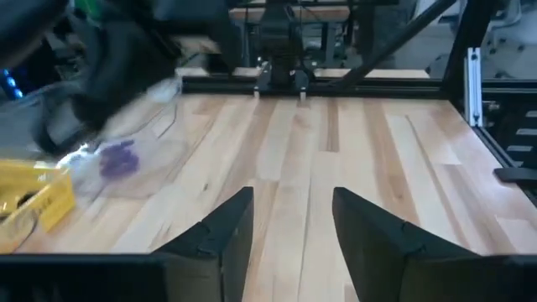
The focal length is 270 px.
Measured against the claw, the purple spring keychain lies left.
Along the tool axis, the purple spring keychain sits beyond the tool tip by 317 millimeters.
